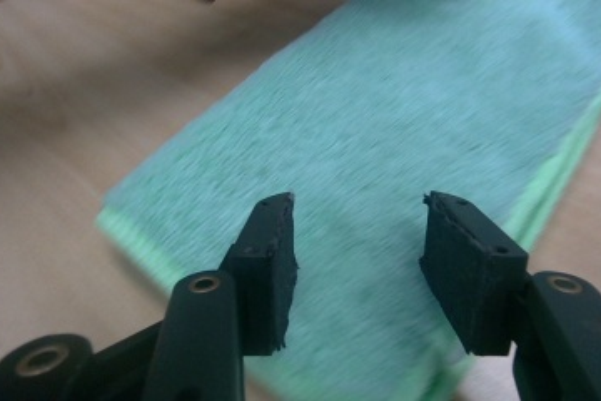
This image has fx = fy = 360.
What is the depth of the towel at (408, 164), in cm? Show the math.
Actual size ≈ 13.7 cm
Opposite edges: (248, 79), (538, 234)
Size in the image = √((538 − 248)² + (234 − 79)²) = 329 px
Depth = focal length × actual size / size in the image = 360 × 13.7 / 329 = 15.0 cm
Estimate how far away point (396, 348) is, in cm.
9.5
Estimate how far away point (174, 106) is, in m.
0.176
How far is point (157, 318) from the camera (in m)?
0.119
